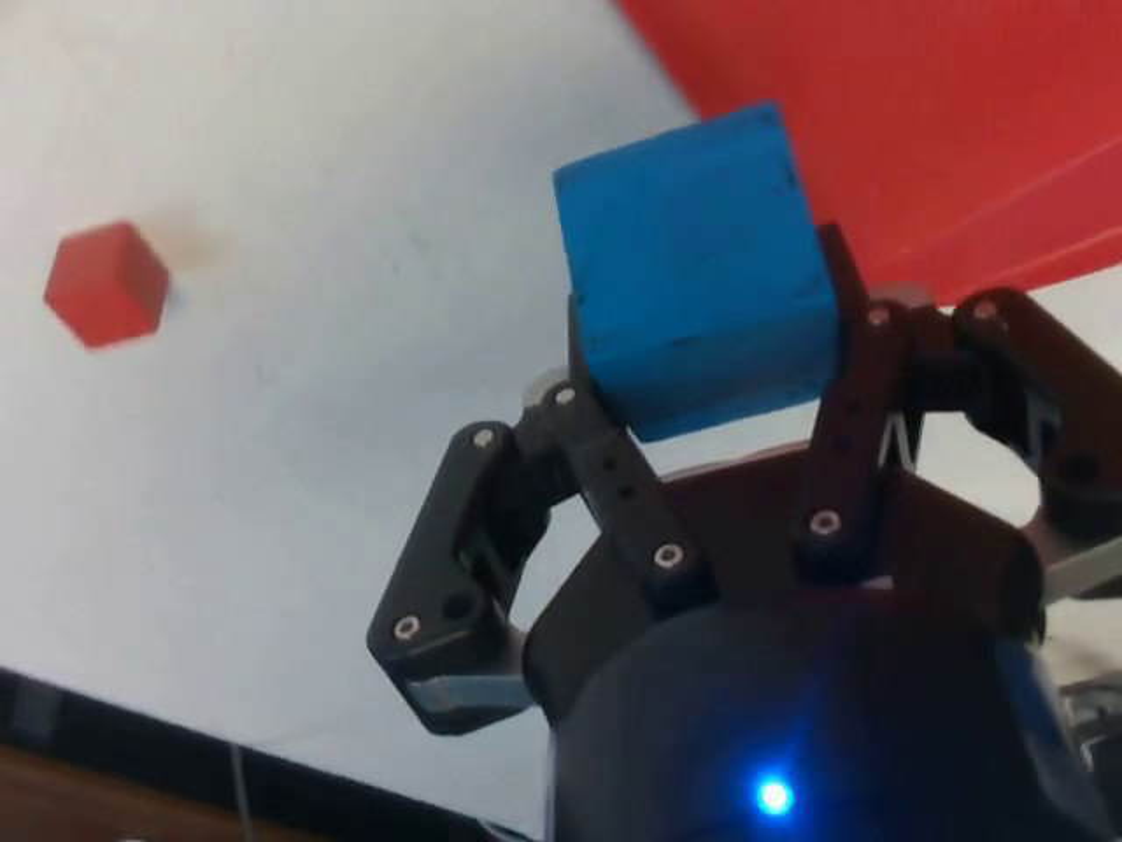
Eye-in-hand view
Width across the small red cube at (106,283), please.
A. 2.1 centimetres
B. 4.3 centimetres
B.
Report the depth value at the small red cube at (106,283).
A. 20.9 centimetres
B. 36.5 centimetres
B.
